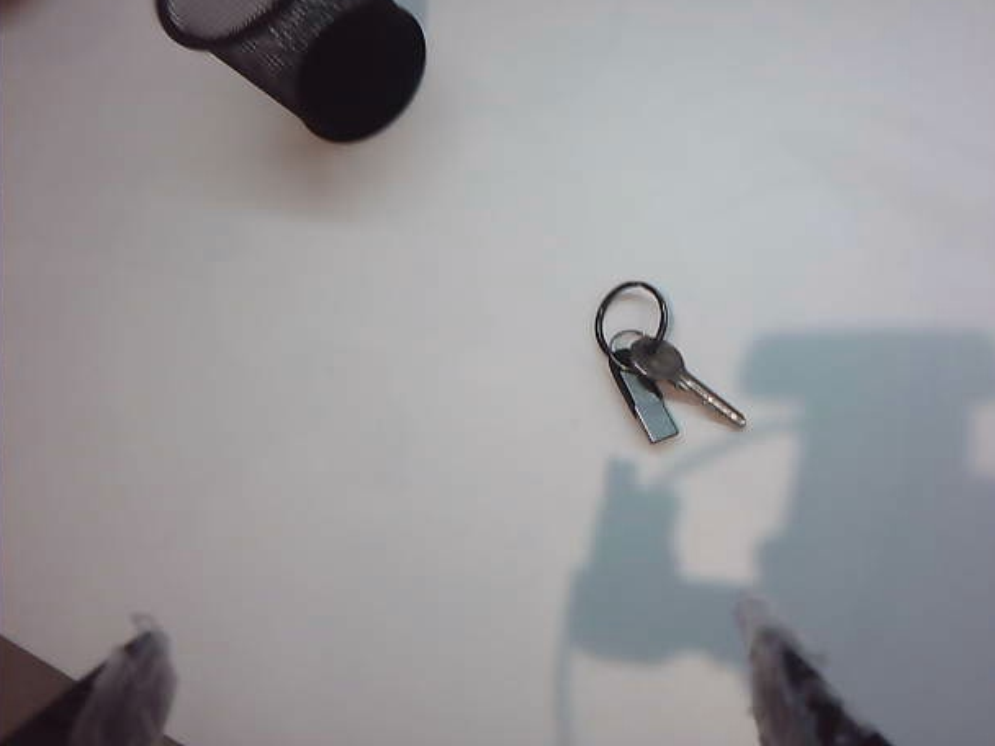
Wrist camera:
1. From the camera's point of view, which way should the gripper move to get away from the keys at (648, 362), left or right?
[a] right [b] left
[b]
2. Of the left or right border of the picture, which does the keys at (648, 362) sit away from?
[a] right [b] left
[b]
